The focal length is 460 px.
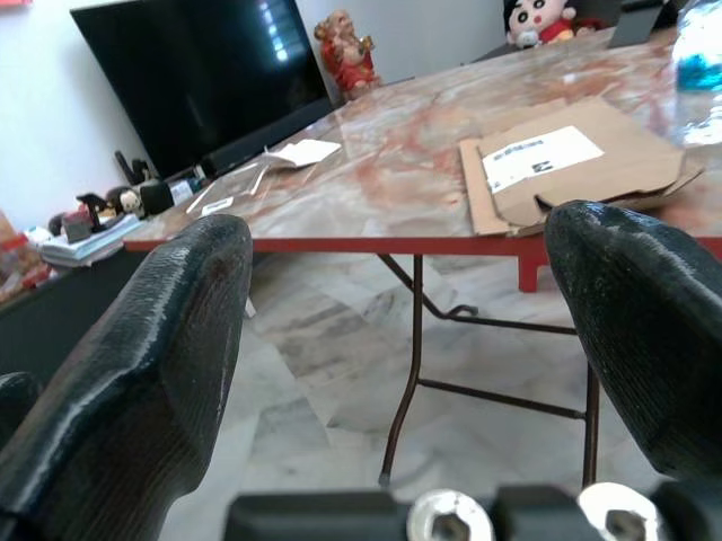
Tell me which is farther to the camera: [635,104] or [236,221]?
[635,104]

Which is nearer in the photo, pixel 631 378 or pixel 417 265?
pixel 631 378

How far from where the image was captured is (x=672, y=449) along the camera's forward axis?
0.066m

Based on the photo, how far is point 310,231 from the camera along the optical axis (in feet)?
1.603

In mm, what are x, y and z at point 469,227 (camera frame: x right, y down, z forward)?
(92, -31, 379)

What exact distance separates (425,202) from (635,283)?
393 millimetres

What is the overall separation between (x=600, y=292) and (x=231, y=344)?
65 mm

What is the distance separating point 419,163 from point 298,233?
0.588 ft

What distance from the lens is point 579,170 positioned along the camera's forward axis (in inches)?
14.65

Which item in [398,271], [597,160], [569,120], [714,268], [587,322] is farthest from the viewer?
[398,271]

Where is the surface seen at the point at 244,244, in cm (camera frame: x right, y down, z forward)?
(-2.2, -0.4, 9.0)

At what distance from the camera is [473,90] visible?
2.774 ft

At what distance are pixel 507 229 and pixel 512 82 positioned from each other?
1.855 feet

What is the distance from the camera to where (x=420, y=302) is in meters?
1.041

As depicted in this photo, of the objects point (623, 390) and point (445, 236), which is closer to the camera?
point (623, 390)

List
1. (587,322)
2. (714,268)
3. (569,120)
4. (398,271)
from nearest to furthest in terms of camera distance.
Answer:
1. (714,268)
2. (587,322)
3. (569,120)
4. (398,271)

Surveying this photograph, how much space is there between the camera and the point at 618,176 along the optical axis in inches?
13.54

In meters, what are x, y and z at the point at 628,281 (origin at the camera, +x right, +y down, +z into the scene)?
(0.041, 0.003, 0.070)

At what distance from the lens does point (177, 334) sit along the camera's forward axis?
0.060 meters

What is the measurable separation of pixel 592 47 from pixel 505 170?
597mm

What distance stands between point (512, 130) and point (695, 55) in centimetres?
18.2

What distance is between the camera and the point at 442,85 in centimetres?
98.8

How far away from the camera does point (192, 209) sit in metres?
0.724
